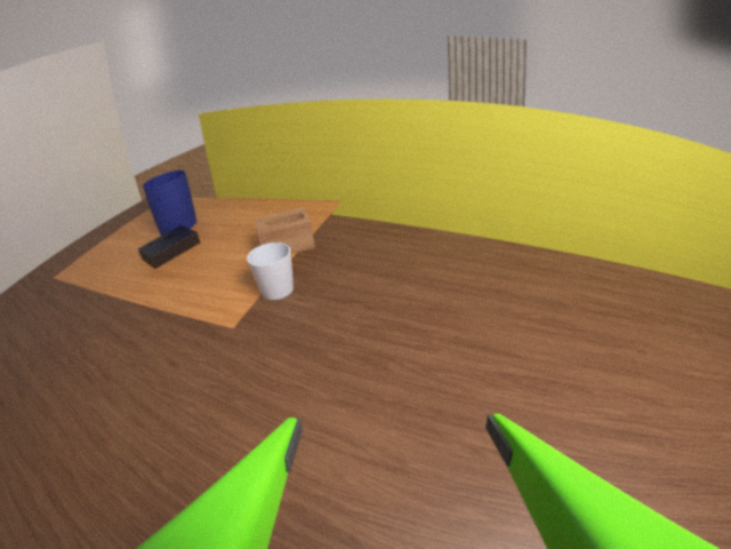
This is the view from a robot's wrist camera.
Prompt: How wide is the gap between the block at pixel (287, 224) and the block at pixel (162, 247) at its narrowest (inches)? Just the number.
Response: 5.5

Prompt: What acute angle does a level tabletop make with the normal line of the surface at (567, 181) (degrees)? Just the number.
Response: 0

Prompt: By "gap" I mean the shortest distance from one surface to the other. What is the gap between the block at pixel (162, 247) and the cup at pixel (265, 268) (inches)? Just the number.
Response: 9.2

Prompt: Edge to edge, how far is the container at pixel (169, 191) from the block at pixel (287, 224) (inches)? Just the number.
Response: 8.6

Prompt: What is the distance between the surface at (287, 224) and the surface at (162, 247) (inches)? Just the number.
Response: 10.3

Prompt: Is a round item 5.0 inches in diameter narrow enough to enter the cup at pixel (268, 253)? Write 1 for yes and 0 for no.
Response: 0

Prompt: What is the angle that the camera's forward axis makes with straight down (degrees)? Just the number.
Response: 56

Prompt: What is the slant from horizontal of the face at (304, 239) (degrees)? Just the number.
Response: 90

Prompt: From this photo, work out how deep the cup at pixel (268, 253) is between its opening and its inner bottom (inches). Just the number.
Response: 2.1

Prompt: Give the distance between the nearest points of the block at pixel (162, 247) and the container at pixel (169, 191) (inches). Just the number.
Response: 0.7

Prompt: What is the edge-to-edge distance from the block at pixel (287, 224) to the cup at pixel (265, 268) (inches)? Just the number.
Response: 2.5

